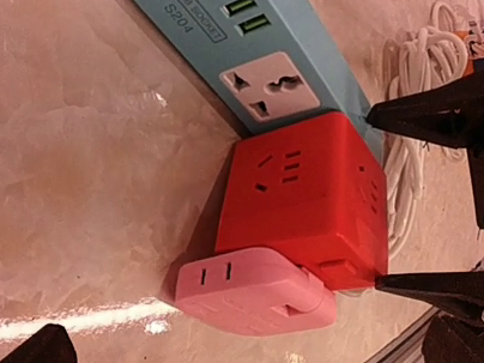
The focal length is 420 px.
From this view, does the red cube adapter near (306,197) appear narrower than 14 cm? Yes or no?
Yes

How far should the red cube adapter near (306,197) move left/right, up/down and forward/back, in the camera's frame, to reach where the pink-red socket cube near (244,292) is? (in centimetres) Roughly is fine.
left: 2, down: 4 and back: 1

